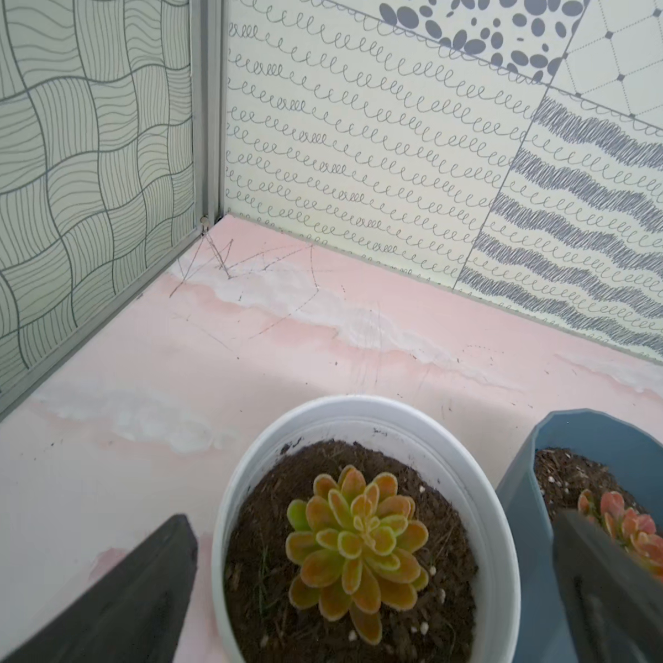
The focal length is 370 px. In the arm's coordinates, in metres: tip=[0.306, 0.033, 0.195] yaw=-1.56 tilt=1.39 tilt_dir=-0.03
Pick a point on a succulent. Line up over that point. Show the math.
Succulent: at (353, 540)
Where the gripper would land: (317, 644)
Error right in the picture ≈ 0.007 m
Error up in the picture ≈ 0.026 m
Picture right, in the arm's axes = (cos(yaw), sin(yaw)) = (cos(-1.56), sin(-1.56)) = (0.011, -1.000)
Picture up, in the arm's axes = (-sin(yaw), cos(yaw)) = (1.000, 0.011)
Move = error right * picture right + error up * picture up = 0.007 * (0.011, -1.000) + 0.026 * (1.000, 0.011) = (0.026, -0.007) m
Target = tip + move = (0.306, 0.033) + (0.026, -0.007) = (0.332, 0.026) m
Distance to move = sqrt(0.026^2 + (-0.007)^2) = 0.027 m
Lined up already (within 0.02 m)? 0.027 >= 0.02, so no
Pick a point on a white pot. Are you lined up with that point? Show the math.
White pot: at (375, 422)
Where the gripper would land: (317, 644)
Error right in the picture ≈ 0.021 m
Error up in the picture ≈ 0.096 m
Picture right, in the arm's axes = (cos(yaw), sin(yaw)) = (cos(-1.56), sin(-1.56)) = (0.011, -1.000)
Picture up, in the arm's axes = (-sin(yaw), cos(yaw)) = (1.000, 0.011)
Move = error right * picture right + error up * picture up = 0.021 * (0.011, -1.000) + 0.096 * (1.000, 0.011) = (0.096, -0.020) m
Target = tip + move = (0.306, 0.033) + (0.096, -0.020) = (0.402, 0.013) m
Distance to move = sqrt(0.096^2 + (-0.020)^2) = 0.098 m
Lined up (within 0.02 m)? 0.098 >= 0.02, so no
